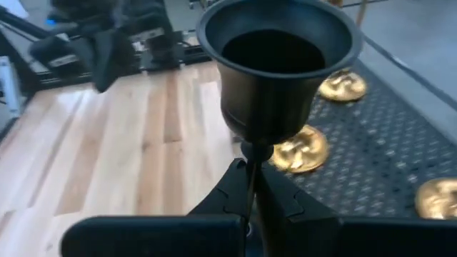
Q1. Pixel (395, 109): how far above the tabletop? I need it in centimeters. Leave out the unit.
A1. 13.8

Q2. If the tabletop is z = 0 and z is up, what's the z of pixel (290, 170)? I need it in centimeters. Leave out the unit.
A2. 13.8

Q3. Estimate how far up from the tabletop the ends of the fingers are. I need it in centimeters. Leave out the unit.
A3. 24.6

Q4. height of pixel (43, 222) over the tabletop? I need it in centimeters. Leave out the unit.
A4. 0.0

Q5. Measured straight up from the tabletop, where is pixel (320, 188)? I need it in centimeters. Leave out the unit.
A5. 13.8

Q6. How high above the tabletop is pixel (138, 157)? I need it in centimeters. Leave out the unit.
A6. 0.0

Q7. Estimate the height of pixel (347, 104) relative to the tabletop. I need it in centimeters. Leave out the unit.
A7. 13.7

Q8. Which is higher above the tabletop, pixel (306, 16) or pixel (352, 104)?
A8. pixel (306, 16)

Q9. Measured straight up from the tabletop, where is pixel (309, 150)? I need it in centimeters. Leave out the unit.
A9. 14.3

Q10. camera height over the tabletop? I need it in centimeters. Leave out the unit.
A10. 33.9

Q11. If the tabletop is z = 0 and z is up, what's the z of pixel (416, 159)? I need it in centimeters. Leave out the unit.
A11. 13.8

